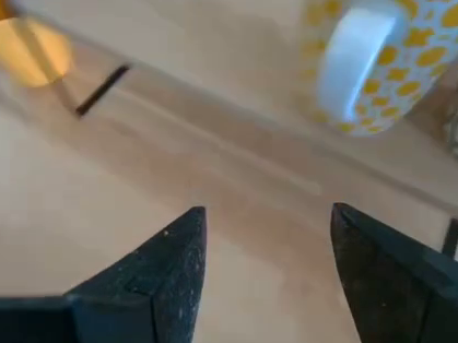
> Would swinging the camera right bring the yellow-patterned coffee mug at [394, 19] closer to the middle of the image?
yes
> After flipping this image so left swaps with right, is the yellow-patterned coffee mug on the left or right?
left
